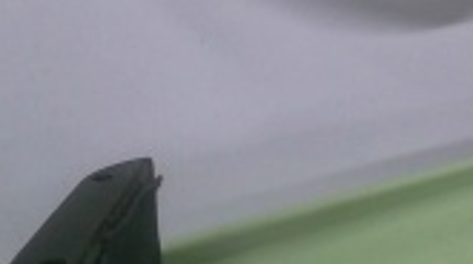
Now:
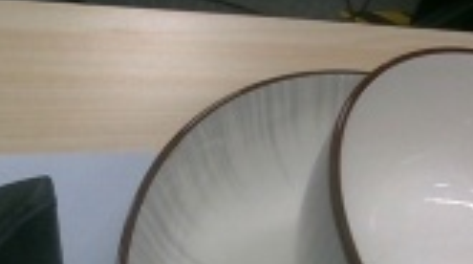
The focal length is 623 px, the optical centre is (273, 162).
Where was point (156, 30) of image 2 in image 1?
out of view
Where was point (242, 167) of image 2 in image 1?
out of view
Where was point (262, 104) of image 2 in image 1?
out of view
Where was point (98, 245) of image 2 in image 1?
out of view
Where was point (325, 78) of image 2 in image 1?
out of view
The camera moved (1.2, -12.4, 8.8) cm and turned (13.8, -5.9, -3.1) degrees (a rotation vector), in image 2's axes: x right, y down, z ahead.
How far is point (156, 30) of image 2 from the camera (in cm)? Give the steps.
Match in image 1: out of view, so can't triangulate
Depth by eye ~ 28.1 cm
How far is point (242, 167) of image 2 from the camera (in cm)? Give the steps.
Match in image 1: out of view, so can't triangulate
Depth by eye ~ 19.1 cm
